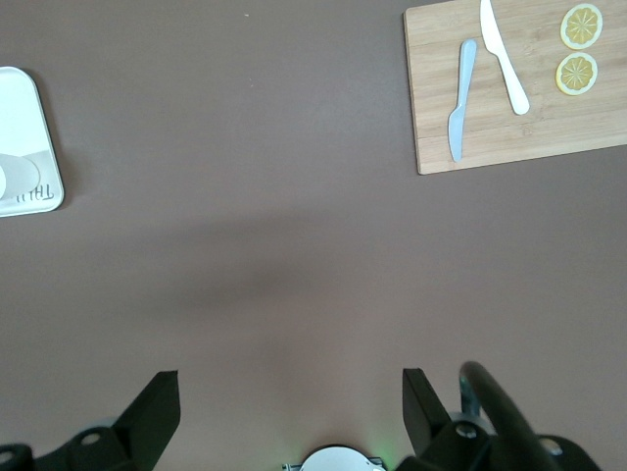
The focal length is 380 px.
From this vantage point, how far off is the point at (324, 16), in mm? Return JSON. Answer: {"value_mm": 557}
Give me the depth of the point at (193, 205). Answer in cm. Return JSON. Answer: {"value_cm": 61.8}
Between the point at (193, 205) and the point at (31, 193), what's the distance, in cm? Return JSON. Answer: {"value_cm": 26.3}
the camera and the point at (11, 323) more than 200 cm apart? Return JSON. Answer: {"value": false}
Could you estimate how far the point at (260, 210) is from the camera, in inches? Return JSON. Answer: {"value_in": 24.3}
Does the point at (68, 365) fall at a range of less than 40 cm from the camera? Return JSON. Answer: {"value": false}
